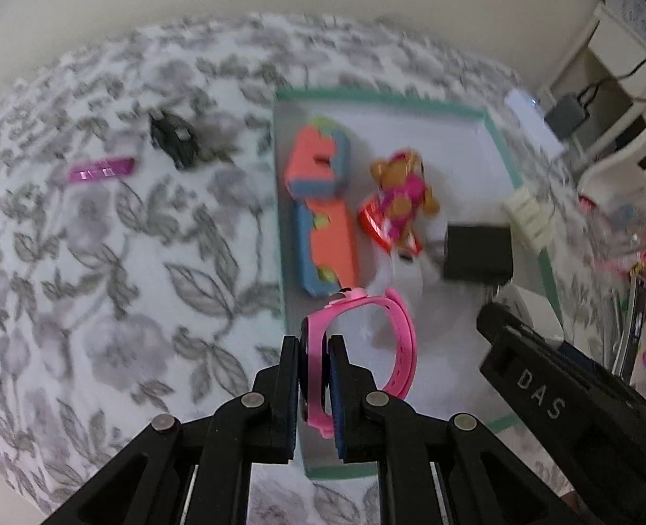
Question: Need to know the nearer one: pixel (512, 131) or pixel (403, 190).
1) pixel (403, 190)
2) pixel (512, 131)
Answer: 1

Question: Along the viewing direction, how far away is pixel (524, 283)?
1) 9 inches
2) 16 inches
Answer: 1

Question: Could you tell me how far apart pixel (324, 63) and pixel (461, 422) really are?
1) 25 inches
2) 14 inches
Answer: 2

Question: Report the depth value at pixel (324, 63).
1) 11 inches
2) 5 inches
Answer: 1

